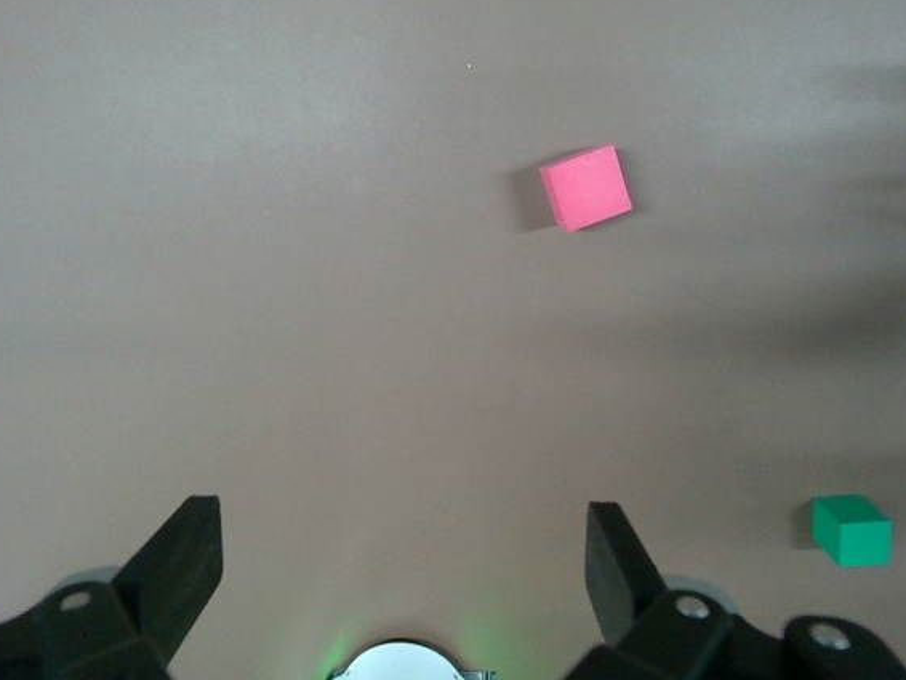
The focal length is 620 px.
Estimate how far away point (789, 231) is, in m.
0.597
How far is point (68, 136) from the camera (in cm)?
60.1
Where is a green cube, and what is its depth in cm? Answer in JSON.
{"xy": [852, 528], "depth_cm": 61.6}
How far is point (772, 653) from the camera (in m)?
0.099
